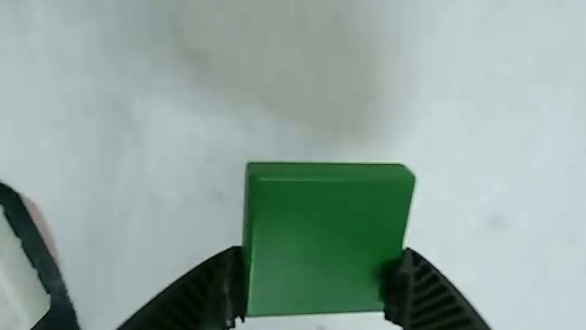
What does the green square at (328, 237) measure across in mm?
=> 39
